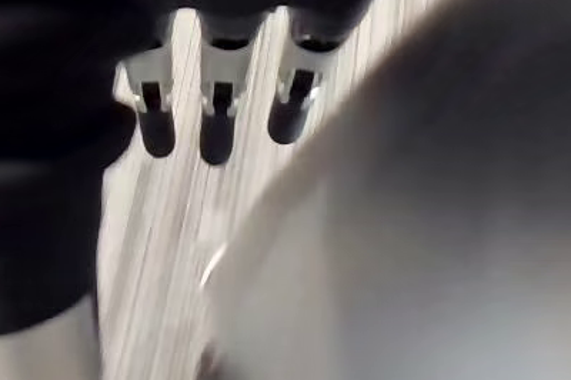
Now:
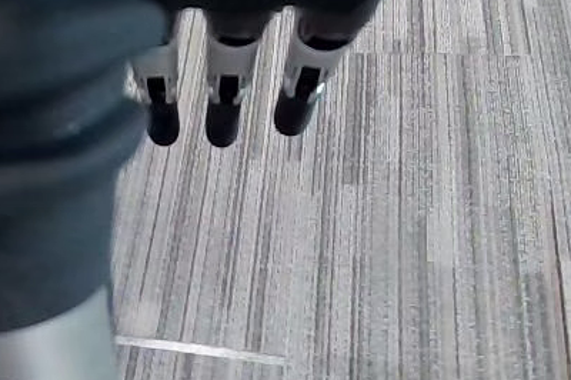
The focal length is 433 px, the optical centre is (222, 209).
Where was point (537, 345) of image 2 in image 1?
out of view
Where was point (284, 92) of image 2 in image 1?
on the gripper
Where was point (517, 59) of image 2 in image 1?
out of view
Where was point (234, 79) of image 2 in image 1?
on the gripper
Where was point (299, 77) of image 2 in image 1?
on the gripper
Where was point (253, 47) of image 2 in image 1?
on the gripper
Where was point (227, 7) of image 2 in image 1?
on the gripper
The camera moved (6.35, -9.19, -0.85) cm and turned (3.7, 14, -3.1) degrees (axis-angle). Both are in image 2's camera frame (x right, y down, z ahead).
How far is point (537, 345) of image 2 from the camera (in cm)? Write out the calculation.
In image 1: out of view, so can't triangulate
Estimated depth ≈ 48.0 cm
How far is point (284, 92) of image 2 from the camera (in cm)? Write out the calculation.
In image 1: it moves with the camera, so can't triangulate
Estimated depth ≈ 15.1 cm
